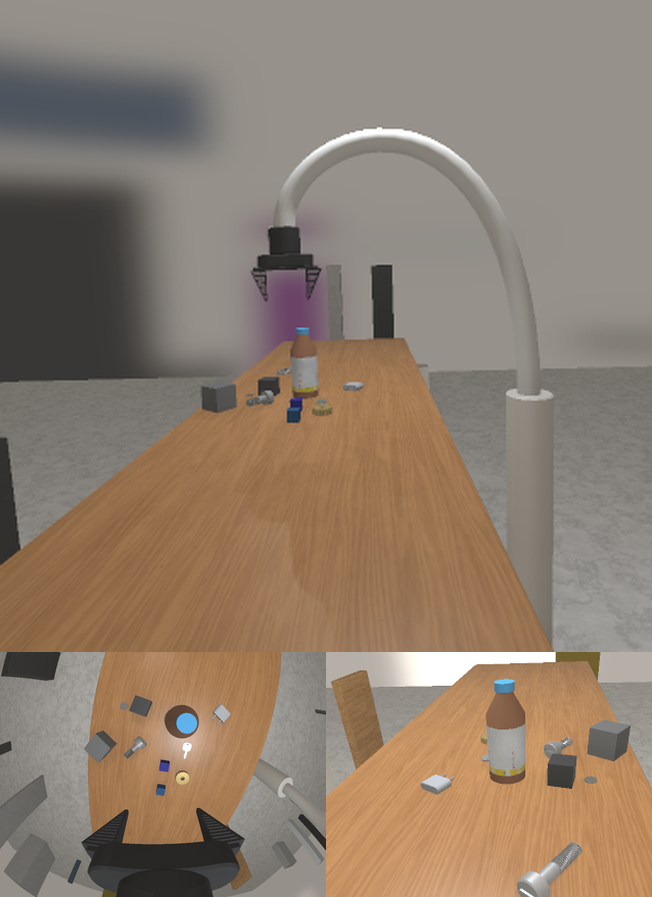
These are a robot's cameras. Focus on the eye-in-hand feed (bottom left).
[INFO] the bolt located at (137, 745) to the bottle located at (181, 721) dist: 164 mm.
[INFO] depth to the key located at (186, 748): 362 mm.
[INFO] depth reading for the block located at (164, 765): 359 mm.
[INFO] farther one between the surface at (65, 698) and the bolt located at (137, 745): The surface at (65, 698).
